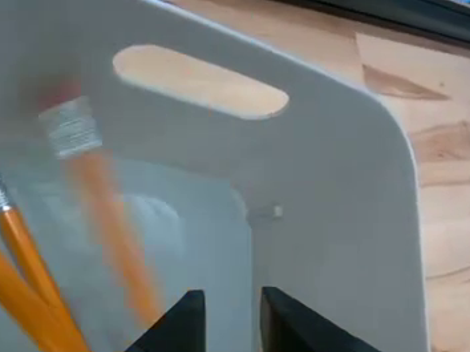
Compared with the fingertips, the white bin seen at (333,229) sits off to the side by 1.7 in to the right.
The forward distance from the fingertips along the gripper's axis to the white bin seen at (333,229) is 2.3 in.
